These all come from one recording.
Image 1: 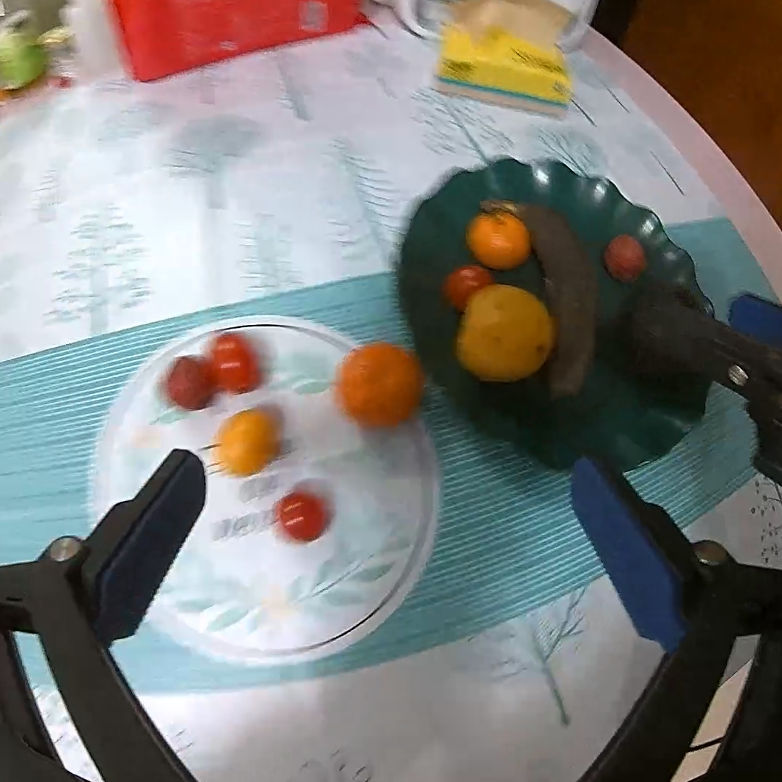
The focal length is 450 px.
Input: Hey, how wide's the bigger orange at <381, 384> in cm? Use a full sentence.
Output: The bigger orange at <381, 384> measures 5 centimeters across.
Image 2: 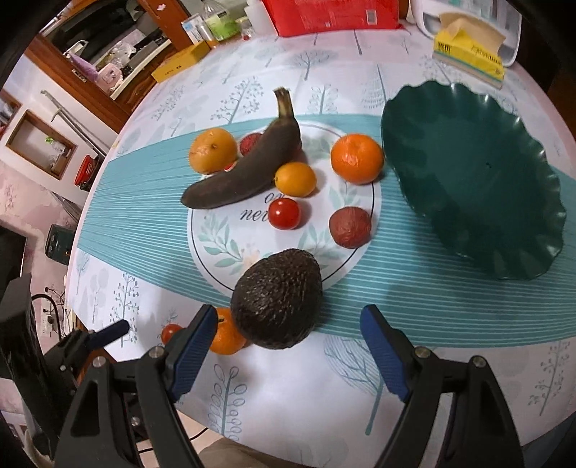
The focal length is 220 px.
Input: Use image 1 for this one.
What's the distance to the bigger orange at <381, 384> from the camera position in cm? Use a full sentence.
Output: The bigger orange at <381, 384> is at a depth of 22 centimeters.
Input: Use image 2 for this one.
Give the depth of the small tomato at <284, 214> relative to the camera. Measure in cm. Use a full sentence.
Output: The distance from the camera to the small tomato at <284, 214> is 17 centimeters.
